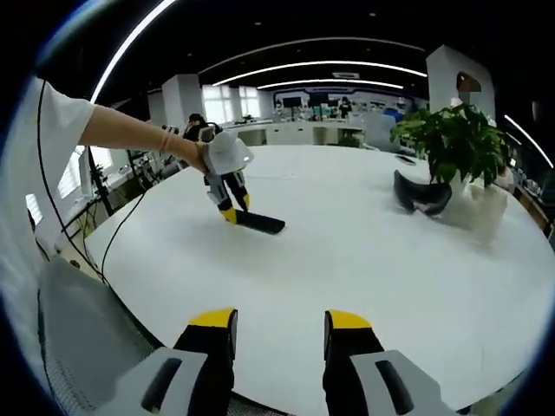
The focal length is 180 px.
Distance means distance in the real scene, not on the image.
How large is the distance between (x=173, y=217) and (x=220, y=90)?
5.11 metres

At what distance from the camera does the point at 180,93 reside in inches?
101.87

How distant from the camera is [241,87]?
13.729ft

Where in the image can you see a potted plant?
[450,143]

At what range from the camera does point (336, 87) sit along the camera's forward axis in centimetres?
396.0

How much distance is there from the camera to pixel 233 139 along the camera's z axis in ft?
0.88

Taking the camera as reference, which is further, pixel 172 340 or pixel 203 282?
pixel 203 282

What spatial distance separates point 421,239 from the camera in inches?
11.77

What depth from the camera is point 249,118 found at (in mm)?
4513

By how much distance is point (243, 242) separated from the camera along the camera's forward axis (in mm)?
356

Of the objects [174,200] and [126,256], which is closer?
[126,256]

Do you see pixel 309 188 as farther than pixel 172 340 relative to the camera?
Yes

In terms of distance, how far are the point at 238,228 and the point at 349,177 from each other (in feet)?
1.37

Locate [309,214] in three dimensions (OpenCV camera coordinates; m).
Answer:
(0.069, -0.017, 0.415)

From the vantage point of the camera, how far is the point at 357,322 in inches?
3.23

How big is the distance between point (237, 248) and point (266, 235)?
6.5cm

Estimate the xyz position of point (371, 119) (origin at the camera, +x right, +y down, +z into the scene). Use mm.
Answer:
(921, -1026, 1443)

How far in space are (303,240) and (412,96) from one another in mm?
5659
